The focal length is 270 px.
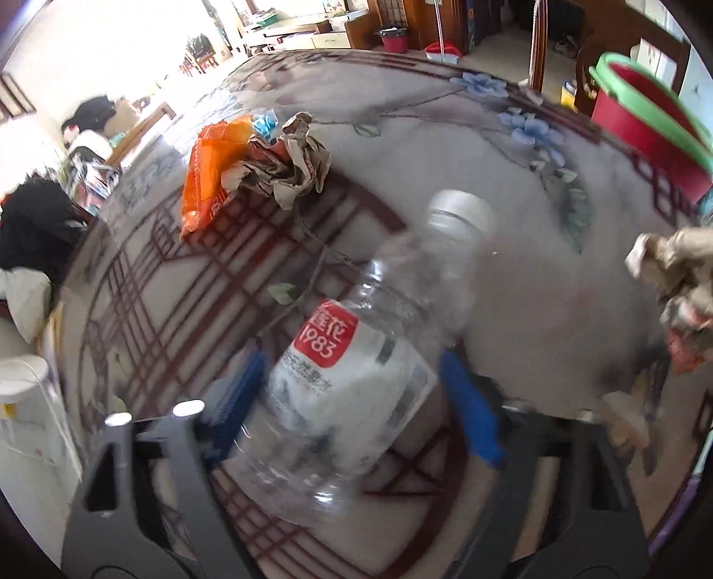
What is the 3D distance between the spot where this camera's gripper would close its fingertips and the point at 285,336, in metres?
0.050

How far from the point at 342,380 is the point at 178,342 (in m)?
0.159

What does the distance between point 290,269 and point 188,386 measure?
11.5 cm

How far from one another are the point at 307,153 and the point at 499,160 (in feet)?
0.460

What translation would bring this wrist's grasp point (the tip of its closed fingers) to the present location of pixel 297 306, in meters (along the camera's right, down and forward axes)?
(-0.035, -0.019, 0.034)

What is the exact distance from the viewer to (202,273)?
19.5cm

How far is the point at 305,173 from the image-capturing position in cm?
15.8

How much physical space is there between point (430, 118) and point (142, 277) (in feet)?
1.029

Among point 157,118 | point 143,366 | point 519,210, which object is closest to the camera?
point 519,210

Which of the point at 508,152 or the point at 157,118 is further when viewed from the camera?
the point at 157,118

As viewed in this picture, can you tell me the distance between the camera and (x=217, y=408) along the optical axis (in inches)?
2.80

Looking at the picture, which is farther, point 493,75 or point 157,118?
point 157,118

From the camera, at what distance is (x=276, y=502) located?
118 mm

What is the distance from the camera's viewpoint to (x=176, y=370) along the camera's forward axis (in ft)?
0.548

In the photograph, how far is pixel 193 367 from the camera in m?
0.165

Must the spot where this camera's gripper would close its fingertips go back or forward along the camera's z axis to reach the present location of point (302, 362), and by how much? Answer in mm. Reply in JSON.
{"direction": "back", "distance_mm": 38}

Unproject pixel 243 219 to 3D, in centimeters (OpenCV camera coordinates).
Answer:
(-9.0, -4.8, 20.5)

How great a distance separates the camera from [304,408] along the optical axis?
0.087 m

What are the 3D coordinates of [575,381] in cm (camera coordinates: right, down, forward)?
(12.3, 5.6, 10.7)

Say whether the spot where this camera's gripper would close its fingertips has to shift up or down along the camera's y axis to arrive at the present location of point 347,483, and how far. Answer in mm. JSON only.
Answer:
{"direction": "down", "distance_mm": 73}

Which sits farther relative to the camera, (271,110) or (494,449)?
(271,110)

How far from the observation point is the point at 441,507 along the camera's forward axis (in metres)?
0.101

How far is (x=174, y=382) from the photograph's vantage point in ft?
0.537

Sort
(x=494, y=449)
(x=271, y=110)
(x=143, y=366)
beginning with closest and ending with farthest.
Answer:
(x=494, y=449)
(x=143, y=366)
(x=271, y=110)

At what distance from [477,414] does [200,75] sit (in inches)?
192.08

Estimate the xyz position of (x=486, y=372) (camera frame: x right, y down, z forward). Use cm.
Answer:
(6.8, 4.8, 12.5)

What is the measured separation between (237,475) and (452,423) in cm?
13.4
